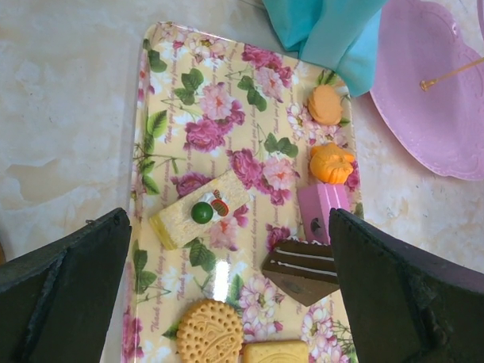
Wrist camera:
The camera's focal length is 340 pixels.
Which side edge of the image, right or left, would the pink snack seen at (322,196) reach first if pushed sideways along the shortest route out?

right

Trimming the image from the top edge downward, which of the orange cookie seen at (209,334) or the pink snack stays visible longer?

the orange cookie

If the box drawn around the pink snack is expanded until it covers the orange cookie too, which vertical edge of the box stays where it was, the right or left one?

right

